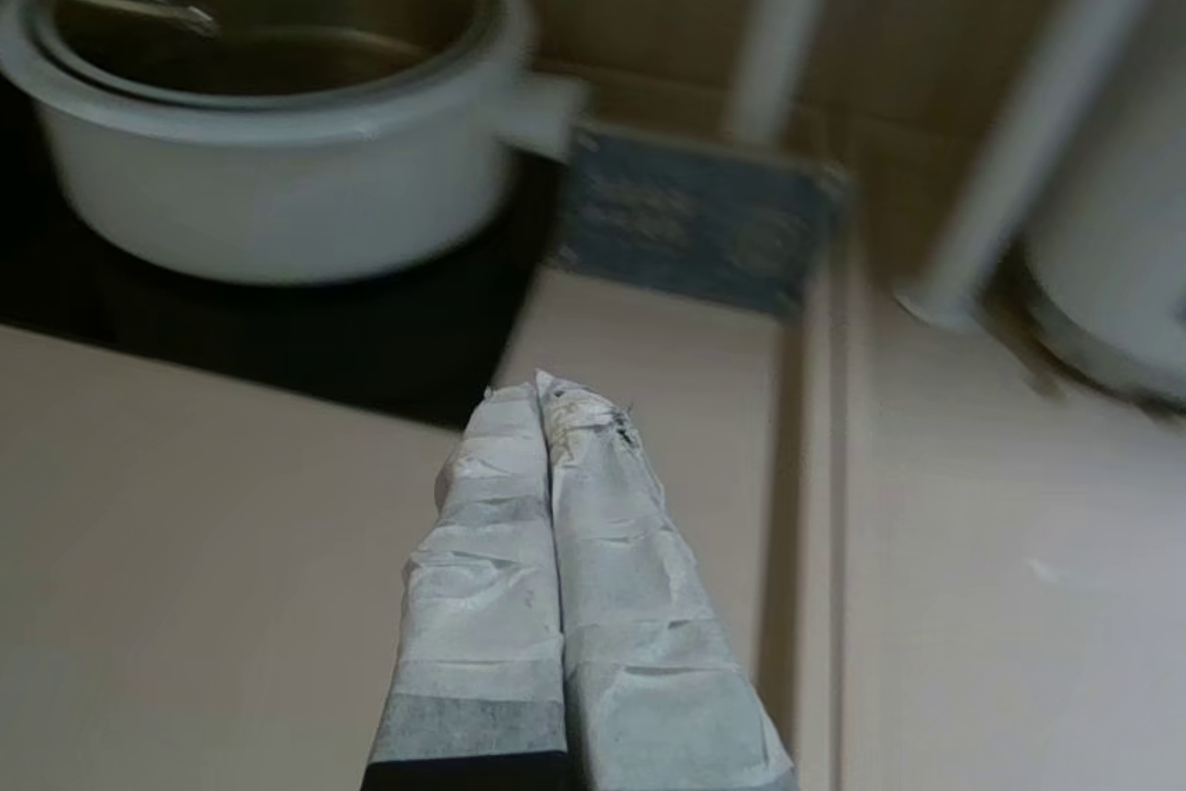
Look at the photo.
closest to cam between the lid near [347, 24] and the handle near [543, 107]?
handle
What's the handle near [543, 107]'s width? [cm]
4.3
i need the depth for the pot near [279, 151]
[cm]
45.1
